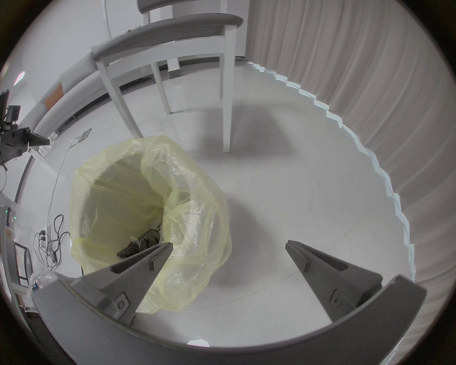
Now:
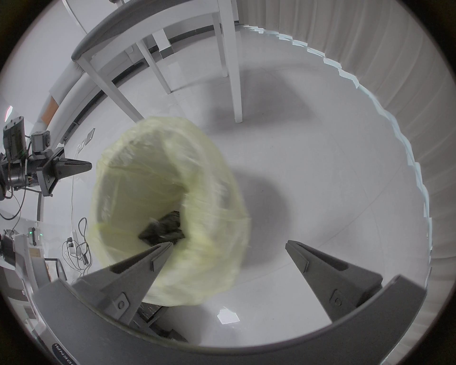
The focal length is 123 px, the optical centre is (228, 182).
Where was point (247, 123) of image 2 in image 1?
[233, 153]
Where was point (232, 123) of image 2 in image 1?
[220, 152]
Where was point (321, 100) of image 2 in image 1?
[304, 139]
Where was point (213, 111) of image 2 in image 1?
[205, 138]
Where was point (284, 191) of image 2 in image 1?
[260, 219]
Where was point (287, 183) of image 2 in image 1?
[264, 212]
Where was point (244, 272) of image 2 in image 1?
[217, 295]
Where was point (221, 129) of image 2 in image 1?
[210, 156]
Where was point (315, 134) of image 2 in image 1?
[294, 169]
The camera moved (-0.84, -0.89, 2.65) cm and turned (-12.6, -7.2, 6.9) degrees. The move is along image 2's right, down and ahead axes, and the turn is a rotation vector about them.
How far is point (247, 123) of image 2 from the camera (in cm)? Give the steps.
In image 1: (233, 153)
Lens distortion: small
With the camera's turn undone = (233, 153) rotated by (12.6, 7.2, -6.9) degrees = (244, 120)
Parallax in x = 244 - 247 = -3 px, too small to triangulate
Depth by eye ≈ 43.3 cm
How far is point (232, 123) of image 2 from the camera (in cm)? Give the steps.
In image 1: (220, 152)
Lens distortion: small
With the camera's turn undone = (220, 152) rotated by (12.6, 7.2, -6.9) degrees = (230, 122)
Parallax in x = 230 - 232 = -2 px, too small to triangulate
Depth by eye ≈ 44.1 cm
